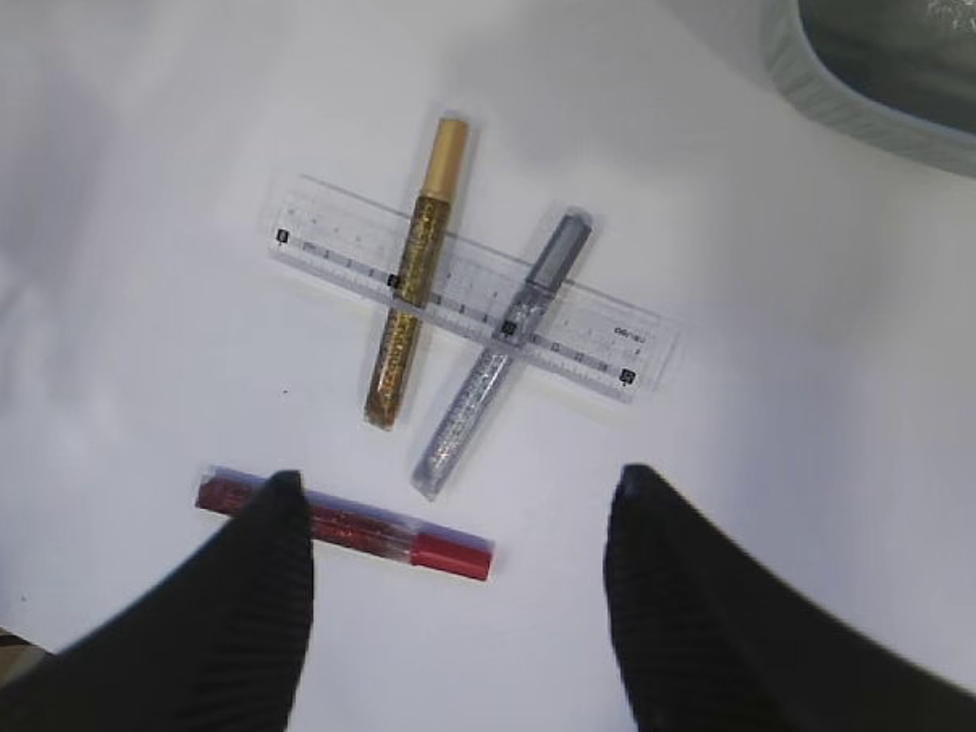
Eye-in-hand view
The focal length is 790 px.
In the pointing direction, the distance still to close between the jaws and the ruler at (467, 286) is 206 millimeters.
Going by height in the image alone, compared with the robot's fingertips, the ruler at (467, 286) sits higher.
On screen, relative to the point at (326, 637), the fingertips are higher.
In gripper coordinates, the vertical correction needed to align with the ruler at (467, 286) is 49 millimeters down.
